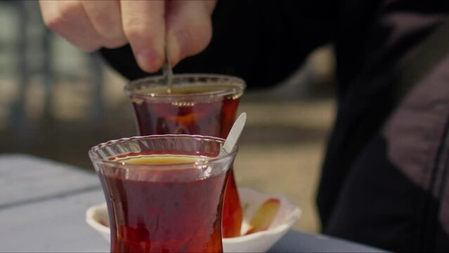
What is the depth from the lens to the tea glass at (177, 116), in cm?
58.0
